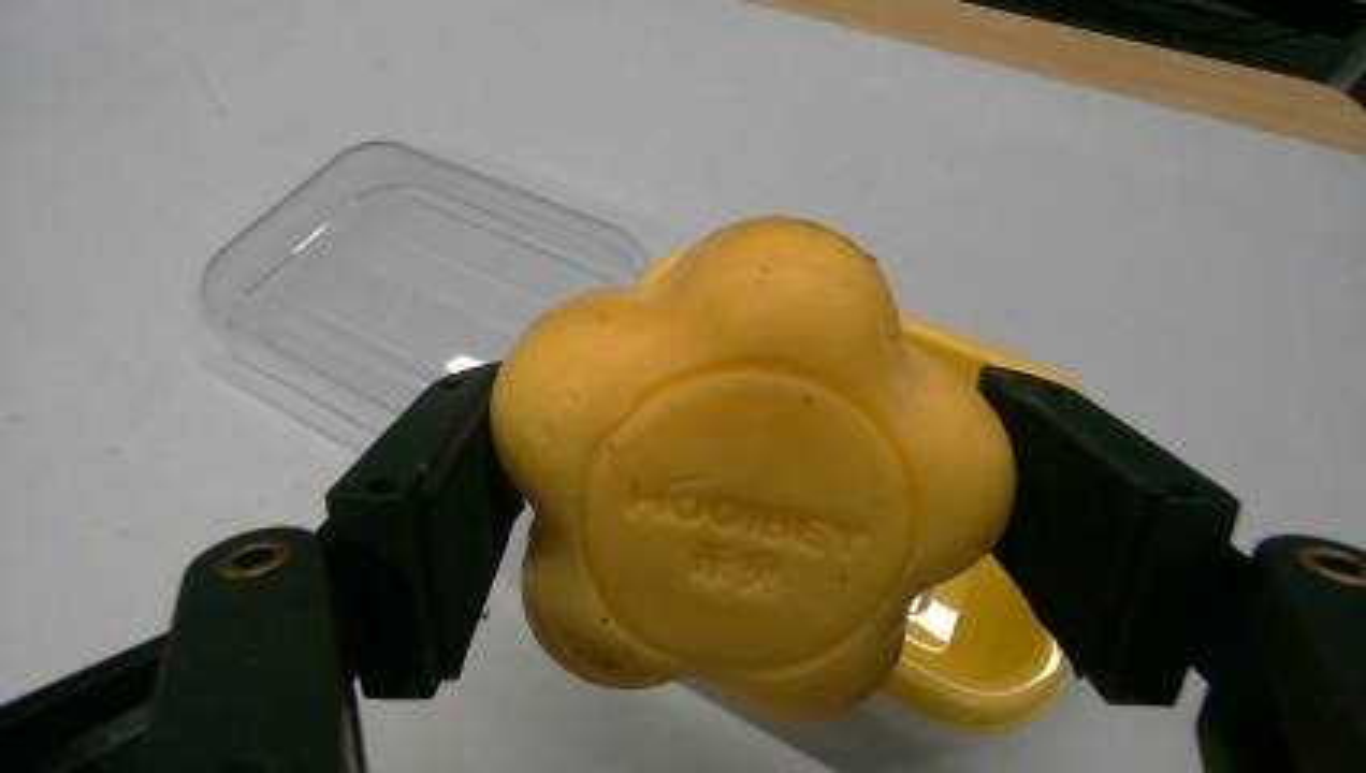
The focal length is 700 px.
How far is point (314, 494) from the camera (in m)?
0.201
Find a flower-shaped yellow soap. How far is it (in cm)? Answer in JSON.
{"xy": [755, 458], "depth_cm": 7.0}
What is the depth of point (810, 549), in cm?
7.2
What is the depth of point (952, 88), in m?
0.309
